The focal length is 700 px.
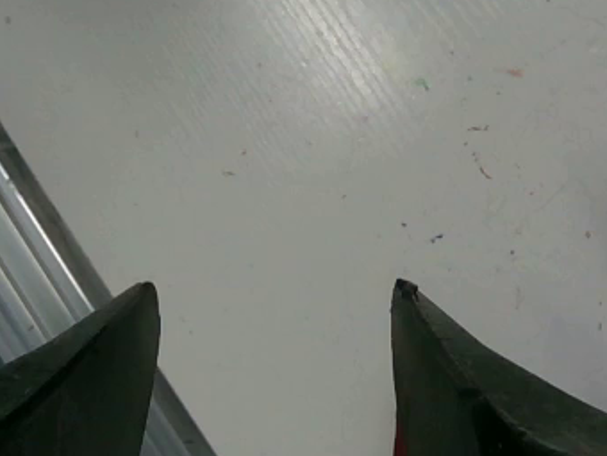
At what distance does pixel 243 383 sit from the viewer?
0.381m

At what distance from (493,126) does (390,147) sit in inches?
1.84

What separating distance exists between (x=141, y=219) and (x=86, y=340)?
0.281 metres

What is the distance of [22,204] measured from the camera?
0.415 meters

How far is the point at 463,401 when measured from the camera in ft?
0.283

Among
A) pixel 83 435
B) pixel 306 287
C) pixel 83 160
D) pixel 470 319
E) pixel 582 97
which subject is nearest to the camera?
pixel 83 435

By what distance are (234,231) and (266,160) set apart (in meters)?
0.043

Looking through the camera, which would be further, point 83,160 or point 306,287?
point 83,160

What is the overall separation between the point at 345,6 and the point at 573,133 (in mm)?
112

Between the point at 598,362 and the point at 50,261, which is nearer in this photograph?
the point at 598,362

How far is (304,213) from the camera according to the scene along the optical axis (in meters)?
0.343

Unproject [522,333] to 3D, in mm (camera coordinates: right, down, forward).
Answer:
(97, 47, 312)

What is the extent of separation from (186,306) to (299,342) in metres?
0.068

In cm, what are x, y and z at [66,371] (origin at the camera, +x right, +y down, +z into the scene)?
(-3.3, 2.0, 9.7)

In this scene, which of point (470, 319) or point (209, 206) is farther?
point (209, 206)

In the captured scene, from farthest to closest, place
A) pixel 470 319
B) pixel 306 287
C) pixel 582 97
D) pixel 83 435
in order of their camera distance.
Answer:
pixel 306 287 > pixel 470 319 > pixel 582 97 > pixel 83 435

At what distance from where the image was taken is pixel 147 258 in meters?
0.389

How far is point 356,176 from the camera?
0.327 meters

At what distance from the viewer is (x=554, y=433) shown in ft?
0.244

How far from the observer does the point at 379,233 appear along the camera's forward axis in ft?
1.079

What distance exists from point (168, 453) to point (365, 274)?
0.563 feet

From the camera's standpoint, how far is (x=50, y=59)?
15.13 inches

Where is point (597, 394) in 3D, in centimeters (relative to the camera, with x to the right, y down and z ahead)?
(12.7, 7.2, 30.5)
